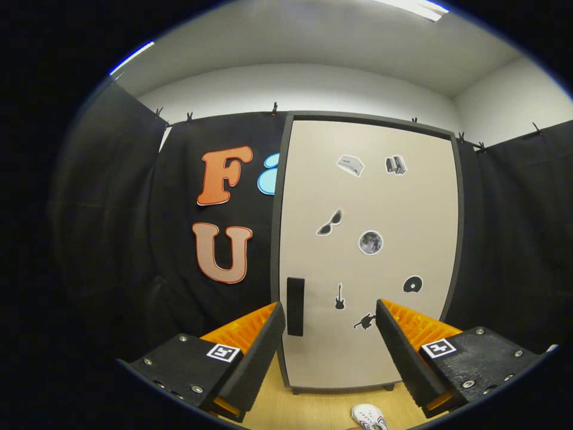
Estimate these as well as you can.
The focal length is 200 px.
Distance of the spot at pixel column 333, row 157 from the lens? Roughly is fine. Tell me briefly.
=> The distance from the camera to the spot at pixel column 333, row 157 is 0.33 m.
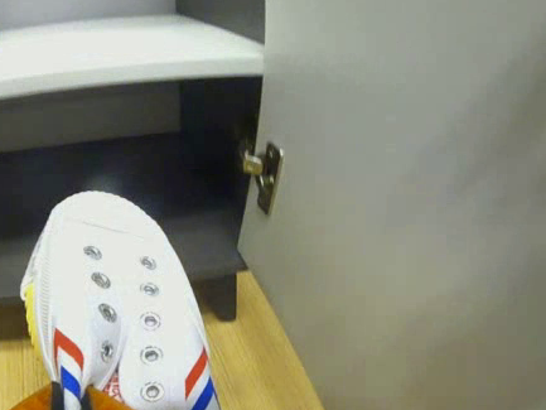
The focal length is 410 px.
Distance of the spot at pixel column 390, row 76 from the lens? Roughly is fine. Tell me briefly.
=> The distance from the camera to the spot at pixel column 390, row 76 is 0.20 m.
